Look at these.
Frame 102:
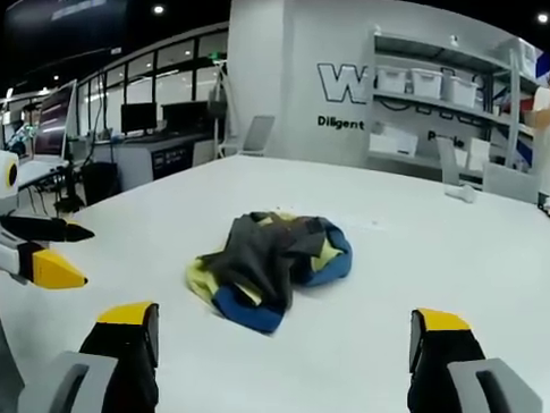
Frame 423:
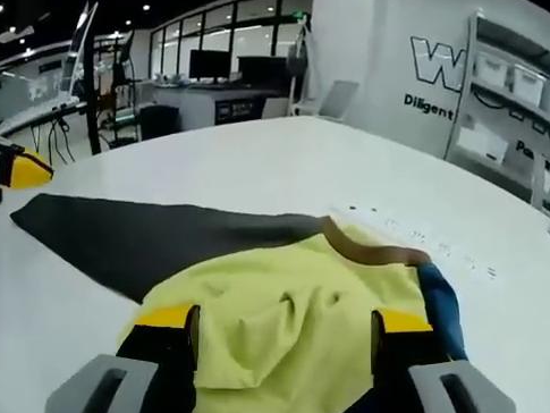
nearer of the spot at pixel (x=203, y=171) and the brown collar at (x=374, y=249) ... The brown collar at (x=374, y=249)
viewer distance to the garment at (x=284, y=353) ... 0.1 m
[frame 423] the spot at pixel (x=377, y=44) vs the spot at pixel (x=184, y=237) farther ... The spot at pixel (x=377, y=44)
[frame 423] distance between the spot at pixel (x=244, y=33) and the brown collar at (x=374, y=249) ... 4.4 m
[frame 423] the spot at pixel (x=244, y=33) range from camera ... 3.3 m
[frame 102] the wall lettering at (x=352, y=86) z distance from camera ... 2.3 m
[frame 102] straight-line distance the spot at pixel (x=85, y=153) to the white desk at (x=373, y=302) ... 5.0 m
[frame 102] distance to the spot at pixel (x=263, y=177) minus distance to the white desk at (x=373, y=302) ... 0.6 m
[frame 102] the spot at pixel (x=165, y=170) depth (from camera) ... 2.2 m
